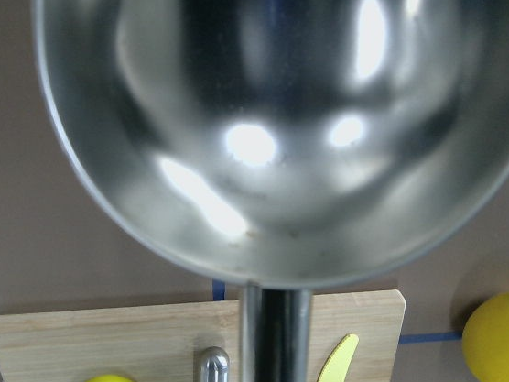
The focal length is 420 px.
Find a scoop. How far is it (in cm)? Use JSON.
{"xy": [265, 114], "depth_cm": 14.6}
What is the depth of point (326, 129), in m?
0.14
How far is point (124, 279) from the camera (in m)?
0.33
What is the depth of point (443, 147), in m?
0.13
